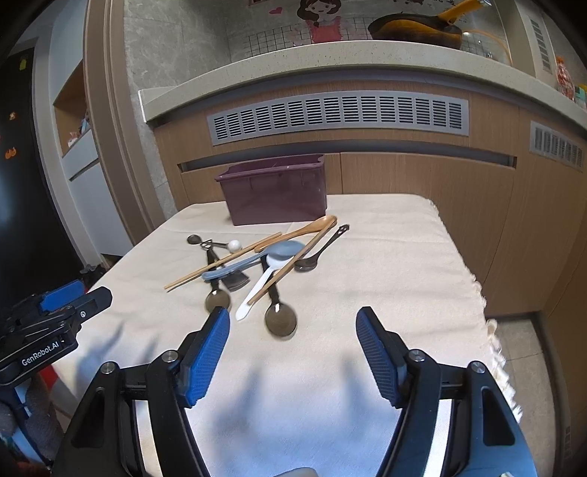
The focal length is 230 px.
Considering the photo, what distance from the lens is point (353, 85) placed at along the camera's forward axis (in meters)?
0.368

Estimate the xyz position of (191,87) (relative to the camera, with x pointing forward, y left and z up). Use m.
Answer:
(0.415, 0.235, 0.356)

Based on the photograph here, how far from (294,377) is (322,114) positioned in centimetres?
44.8

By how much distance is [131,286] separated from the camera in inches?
12.04

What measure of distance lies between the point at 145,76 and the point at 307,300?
728 mm

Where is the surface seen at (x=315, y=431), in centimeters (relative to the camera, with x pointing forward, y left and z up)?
(12.5, -1.7, -14.2)

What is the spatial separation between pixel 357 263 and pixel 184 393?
260mm

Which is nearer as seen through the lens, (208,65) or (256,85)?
(256,85)

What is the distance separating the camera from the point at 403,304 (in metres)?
0.216

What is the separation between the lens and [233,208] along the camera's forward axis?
414mm

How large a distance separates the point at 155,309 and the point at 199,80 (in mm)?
480

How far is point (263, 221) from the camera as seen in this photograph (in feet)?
1.377

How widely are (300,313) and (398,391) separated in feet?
0.582

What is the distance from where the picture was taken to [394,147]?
422 millimetres

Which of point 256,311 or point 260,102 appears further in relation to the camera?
point 260,102

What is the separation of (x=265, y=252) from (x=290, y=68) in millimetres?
354

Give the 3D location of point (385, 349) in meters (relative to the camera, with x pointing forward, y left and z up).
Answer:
(0.075, -0.035, -0.042)

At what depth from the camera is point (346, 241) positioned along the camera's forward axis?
13.16 inches

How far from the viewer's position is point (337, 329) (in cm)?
20.7

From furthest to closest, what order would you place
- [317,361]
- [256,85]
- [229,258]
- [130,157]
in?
[130,157], [256,85], [229,258], [317,361]

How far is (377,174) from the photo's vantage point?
1.498ft

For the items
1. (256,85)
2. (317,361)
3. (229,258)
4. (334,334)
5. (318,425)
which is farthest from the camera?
(256,85)

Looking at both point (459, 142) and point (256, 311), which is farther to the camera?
point (459, 142)
